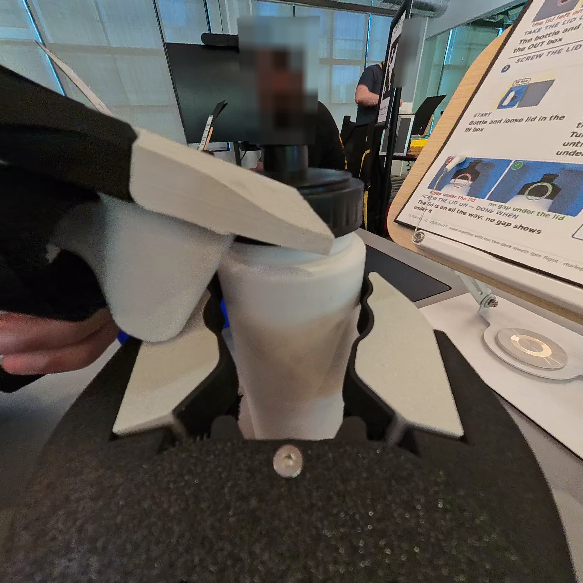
Q: Figure out whether the spot at (477, 276) or the spot at (339, 39) is nearer the camera.
A: spot at (477, 276)
Q: Figure out whether the spot at (376, 352) or the spot at (426, 153) is nearer the camera.
A: spot at (376, 352)
Q: Figure out whether the spot at (183, 72) or the spot at (323, 226) is nearer the camera.
A: spot at (323, 226)
Q: depth from camera for the spot at (318, 402)
[centimeters] Leave out the unit.
A: 13.1
Q: Find the real distance, not the image one, between the spot at (376, 352) and the spot at (323, 226). [centimeters] Leave out the unit.
A: 4.3
